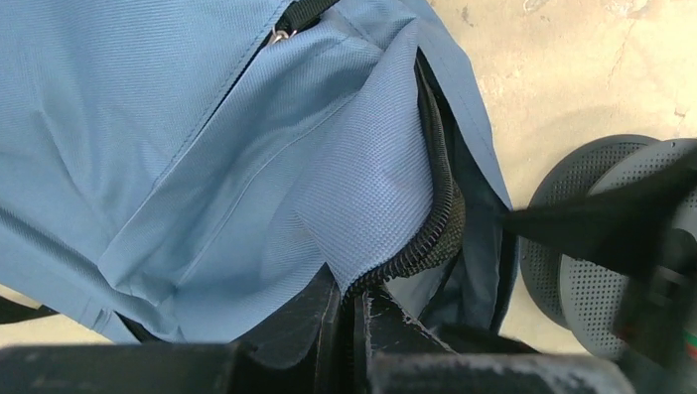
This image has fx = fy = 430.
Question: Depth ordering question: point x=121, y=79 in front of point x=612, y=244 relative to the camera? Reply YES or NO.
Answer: NO

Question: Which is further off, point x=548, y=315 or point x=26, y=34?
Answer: Of point x=548, y=315 and point x=26, y=34, the one farther from the camera is point x=548, y=315.

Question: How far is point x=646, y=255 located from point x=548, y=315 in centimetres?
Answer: The distance of point x=646, y=255 from point x=548, y=315 is about 20.8 cm.

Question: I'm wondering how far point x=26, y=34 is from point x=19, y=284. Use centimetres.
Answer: A straight line from point x=19, y=284 to point x=26, y=34 would be 17.8 cm long.

